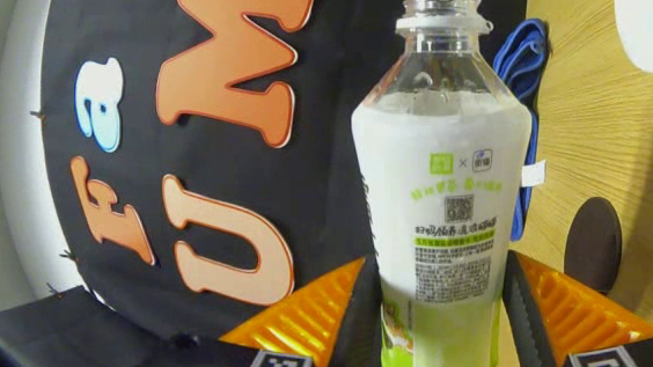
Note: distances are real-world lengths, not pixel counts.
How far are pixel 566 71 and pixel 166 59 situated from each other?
28.72 inches

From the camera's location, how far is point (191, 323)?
2.995ft

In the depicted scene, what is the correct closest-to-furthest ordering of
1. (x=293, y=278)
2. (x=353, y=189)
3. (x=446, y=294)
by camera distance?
(x=446, y=294) → (x=353, y=189) → (x=293, y=278)

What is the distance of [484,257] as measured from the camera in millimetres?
108

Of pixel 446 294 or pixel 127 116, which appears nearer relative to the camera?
pixel 446 294

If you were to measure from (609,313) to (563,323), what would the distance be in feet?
0.052

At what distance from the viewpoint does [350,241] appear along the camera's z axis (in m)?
0.665

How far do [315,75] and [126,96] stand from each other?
49.6 centimetres

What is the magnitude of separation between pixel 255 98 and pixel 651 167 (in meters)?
0.598

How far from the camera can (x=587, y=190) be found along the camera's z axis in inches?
8.96

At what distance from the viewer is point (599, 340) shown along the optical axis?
2.95 inches

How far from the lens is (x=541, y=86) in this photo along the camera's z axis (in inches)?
15.32

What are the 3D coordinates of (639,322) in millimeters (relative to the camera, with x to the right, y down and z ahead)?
(83, 55, 74)

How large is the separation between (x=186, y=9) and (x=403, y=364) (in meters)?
0.751

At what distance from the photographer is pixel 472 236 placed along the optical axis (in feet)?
0.336

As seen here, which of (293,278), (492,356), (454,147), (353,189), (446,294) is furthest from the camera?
(293,278)

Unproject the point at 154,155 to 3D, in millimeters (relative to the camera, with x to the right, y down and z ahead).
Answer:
(-392, -46, 775)

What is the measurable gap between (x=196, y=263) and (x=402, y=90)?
839 millimetres

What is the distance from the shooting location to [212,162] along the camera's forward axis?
2.338 ft

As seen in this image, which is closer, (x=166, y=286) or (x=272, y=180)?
(x=272, y=180)

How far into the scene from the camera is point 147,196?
824mm

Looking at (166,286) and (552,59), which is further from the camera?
(166,286)

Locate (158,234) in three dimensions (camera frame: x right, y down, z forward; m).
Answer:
(-0.423, 0.161, 0.850)
